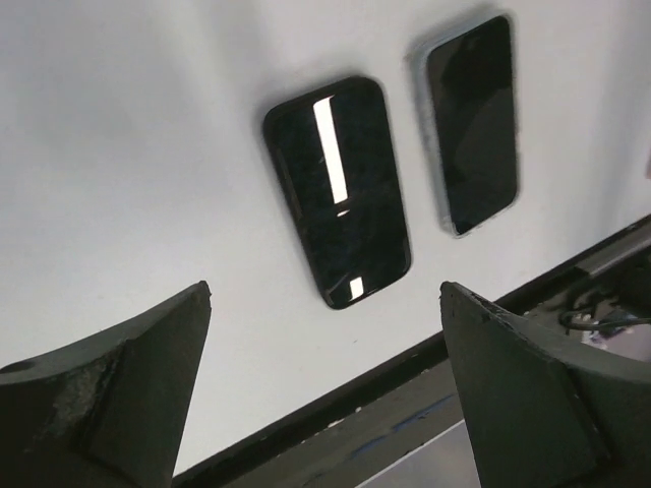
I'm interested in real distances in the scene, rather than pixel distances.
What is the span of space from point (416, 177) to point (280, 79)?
0.120m

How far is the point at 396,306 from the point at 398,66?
0.188 meters

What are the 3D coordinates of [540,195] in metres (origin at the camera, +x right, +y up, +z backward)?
(0.190, 0.046, -0.354)

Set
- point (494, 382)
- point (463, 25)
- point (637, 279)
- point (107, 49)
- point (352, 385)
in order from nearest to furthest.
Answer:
point (494, 382) → point (107, 49) → point (463, 25) → point (352, 385) → point (637, 279)

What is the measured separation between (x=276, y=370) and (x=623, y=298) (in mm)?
429

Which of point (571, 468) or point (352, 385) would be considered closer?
point (571, 468)

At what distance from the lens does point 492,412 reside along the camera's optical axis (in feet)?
0.338

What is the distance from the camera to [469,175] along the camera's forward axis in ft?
0.957

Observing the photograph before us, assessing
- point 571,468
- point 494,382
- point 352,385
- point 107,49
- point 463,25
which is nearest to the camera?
point 571,468

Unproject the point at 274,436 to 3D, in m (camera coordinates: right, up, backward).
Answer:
(-0.049, -0.169, -0.351)

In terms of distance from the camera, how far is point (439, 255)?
1.088 ft

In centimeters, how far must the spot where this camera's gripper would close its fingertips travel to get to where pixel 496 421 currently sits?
7.1

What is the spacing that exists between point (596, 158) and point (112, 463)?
427 mm

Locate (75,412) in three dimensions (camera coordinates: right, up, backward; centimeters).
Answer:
(-4.6, -3.0, -7.1)

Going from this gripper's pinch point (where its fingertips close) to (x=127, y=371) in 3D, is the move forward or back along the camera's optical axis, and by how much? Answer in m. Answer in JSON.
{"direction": "back", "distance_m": 0.061}

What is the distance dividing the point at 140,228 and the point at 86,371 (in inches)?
6.19

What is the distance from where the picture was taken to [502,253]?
1.209ft

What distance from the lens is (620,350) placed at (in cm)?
60.0

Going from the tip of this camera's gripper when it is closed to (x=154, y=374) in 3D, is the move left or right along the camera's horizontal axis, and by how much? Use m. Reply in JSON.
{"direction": "left", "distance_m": 0.043}

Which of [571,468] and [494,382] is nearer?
[571,468]

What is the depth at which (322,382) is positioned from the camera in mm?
340

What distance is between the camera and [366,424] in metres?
0.393

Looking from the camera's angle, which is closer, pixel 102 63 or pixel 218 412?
pixel 102 63

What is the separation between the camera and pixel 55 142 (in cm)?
18.2

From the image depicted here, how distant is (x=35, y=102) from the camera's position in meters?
0.173

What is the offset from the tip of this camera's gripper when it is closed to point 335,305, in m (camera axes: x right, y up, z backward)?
(0.006, -0.025, -0.142)

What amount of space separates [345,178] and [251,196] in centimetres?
5.8
